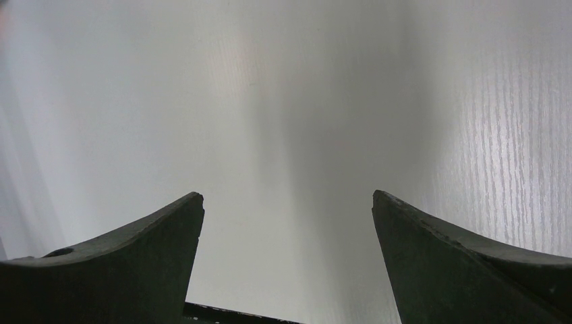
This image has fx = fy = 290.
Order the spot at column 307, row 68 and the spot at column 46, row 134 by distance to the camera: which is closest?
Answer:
Looking at the spot at column 307, row 68 and the spot at column 46, row 134, what sits nearer the lens is the spot at column 307, row 68.
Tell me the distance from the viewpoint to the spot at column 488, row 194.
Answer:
In camera coordinates, the spot at column 488, row 194 has a depth of 7.8 in.
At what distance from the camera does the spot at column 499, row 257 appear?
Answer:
The spot at column 499, row 257 has a depth from the camera of 2.5 in.
